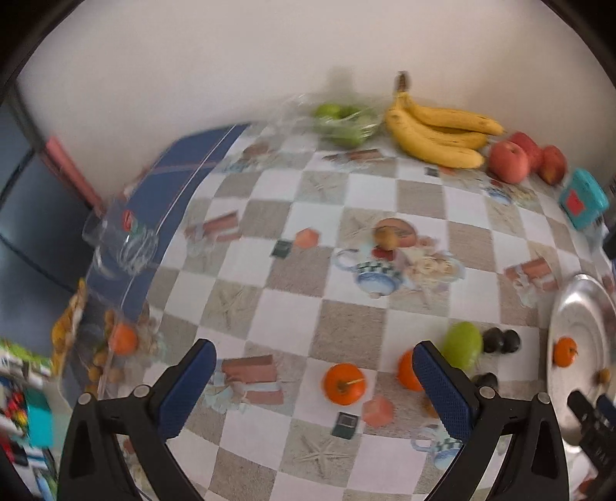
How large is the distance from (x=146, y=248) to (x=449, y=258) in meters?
0.421

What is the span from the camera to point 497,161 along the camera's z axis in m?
0.254

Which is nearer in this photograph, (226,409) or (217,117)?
(226,409)

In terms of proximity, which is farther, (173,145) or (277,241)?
(173,145)

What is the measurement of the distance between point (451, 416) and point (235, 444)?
21.0 centimetres

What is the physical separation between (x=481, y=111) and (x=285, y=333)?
50.7cm

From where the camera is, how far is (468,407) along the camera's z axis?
0.057 m

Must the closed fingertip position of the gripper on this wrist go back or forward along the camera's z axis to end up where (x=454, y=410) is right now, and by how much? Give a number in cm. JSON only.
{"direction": "back", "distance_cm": 6.7}

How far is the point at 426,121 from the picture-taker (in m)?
0.292

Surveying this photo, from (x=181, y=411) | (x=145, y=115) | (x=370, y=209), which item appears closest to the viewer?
(x=181, y=411)

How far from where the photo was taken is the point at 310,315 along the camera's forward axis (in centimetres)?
23.4

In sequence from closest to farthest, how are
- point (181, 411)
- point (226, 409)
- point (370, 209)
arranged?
point (181, 411)
point (226, 409)
point (370, 209)

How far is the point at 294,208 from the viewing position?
0.298 meters

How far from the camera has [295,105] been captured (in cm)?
37.5

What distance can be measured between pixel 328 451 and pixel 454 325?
17.1cm

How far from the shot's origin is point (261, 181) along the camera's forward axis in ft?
1.078

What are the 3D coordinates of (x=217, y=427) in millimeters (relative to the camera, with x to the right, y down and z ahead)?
(-97, 160, 191)

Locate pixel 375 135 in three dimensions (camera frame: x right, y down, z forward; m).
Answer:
(0.111, -0.239, 0.357)

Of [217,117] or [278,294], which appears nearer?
[278,294]

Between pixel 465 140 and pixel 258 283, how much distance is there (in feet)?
1.244

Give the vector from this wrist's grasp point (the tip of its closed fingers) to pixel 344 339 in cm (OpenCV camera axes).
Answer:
(3.1, 3.0, 8.7)

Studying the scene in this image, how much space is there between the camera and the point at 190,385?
0.078 meters

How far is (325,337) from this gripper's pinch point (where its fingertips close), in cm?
9.6

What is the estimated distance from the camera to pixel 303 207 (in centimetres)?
29.6

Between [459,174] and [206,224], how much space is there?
0.386 meters

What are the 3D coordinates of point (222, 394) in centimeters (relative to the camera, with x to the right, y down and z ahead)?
(-9.2, 12.6, 20.7)

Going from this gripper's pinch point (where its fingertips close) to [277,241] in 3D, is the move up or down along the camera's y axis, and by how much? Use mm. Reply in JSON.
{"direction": "up", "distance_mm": 71}
